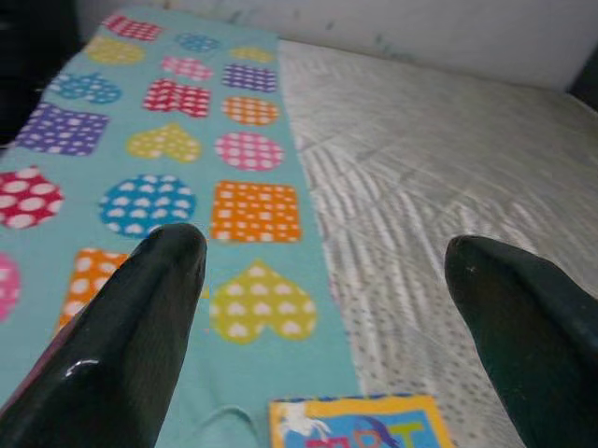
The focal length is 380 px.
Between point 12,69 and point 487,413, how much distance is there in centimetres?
121.5

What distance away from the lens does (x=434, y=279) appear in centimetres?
56.4

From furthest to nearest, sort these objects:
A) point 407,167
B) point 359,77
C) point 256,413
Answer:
point 359,77 → point 407,167 → point 256,413

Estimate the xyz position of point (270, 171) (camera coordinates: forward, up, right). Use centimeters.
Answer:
(68.1, 9.3, -5.9)

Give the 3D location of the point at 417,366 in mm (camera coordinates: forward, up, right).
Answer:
(448, -170, 135)

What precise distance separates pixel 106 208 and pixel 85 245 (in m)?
0.073

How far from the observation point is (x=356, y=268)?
0.549 metres

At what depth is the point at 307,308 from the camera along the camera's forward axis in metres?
0.474

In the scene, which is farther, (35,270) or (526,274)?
(35,270)

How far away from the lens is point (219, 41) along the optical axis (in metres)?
1.082

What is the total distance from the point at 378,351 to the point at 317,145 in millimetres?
467

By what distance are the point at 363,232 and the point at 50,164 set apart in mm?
489

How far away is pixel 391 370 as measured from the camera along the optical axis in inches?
17.25

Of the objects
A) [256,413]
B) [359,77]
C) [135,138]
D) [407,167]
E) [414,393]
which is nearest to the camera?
[256,413]

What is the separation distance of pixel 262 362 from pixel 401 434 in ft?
0.514

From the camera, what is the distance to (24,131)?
608 mm

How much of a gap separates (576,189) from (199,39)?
1047 millimetres

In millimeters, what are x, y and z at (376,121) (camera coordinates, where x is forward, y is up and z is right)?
(937, 250, 179)

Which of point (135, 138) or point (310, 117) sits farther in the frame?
point (310, 117)

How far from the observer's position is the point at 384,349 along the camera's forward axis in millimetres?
456

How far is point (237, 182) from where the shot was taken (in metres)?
0.637

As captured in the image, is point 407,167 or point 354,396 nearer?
point 354,396

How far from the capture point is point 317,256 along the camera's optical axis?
548mm
